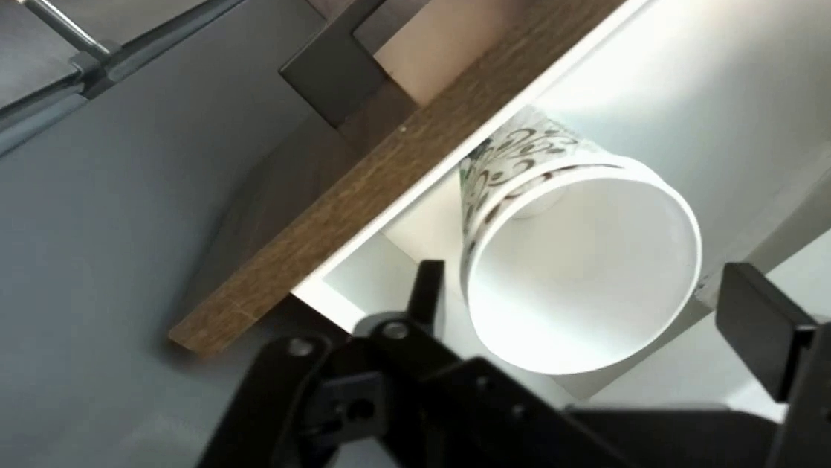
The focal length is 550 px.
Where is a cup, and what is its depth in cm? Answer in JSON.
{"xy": [580, 267], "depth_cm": 24.2}
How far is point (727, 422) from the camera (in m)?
0.092
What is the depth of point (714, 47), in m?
0.298
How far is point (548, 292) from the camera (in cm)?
23.6
